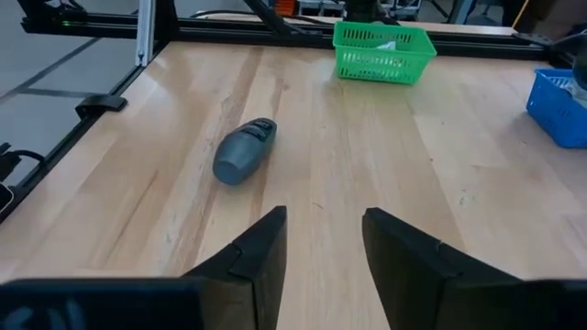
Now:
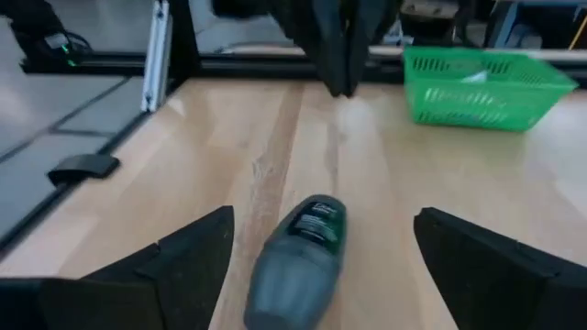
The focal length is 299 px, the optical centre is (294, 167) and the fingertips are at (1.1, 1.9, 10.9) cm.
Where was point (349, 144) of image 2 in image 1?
[290, 91]
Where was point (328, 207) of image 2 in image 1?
[264, 123]
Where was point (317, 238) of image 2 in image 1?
[255, 134]
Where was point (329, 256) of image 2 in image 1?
[260, 142]
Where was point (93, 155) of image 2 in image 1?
[108, 95]
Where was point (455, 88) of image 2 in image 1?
[367, 52]
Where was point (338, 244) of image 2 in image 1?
[266, 138]
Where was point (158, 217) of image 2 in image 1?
[156, 138]
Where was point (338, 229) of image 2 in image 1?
[267, 132]
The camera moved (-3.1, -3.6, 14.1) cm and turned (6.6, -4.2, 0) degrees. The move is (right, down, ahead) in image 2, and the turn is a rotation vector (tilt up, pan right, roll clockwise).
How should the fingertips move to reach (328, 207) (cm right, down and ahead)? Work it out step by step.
Match in image 1: (264, 123)
Lens distortion: small
Corrected for the turn = (264, 123) rotated by (-6.6, 4.2, 0) degrees = (286, 158)
Parallax in y = 158 - 207 = -49 px
Pixels from centre = 158 - 167 = -9 px
Depth = (focal length × move down - pixels from centre × move ahead) / parallax = (299 × (-3.6) - (-9) × 14.1) / (-49) = (-1076.4 - (-126.9)) / (-49) = -949.5 / (-49) = 19.4 cm
Right of the camera = (x - centre x) × depth / focal length = (328 - 294) × 19.4 / 299 = 2.2 cm
Down from the camera = (y - centre y) × depth / focal length = (207 - 167) × 19.4 / 299 = 2.6 cm
Offset = (right, down, depth) - fingertips = (2.2, 2.6, 19.4) - (1.1, 1.9, 10.9) = (1.1, 0.7, 8.5) cm
Would the fingertips close on that exact spot? no
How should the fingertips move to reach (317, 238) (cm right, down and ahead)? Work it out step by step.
Match in image 1: (255, 134)
Lens distortion: small
Corrected for the turn = (255, 134) rotated by (-6.6, 4.2, 0) degrees = (277, 169)
Parallax in y = 169 - 238 = -69 px
Pixels from centre = 169 - 167 = 2 px
Depth = (focal length × move down - pixels from centre × move ahead) / parallax = (299 × (-3.6) - 2 × 14.1) / (-69) = (-1076.4 - 28.2) / (-69) = -1104.6 / (-69) = 16.0 cm
Right of the camera = (x - centre x) × depth / focal length = (317 - 294) × 16.0 / 299 = 1.2 cm
Down from the camera = (y - centre y) × depth / focal length = (238 - 167) × 16.0 / 299 = 3.8 cm
Offset = (right, down, depth) - fingertips = (1.2, 3.8, 16.0) - (1.1, 1.9, 10.9) = (0.1, 1.9, 5.1) cm
Would the fingertips close on that exact spot? no
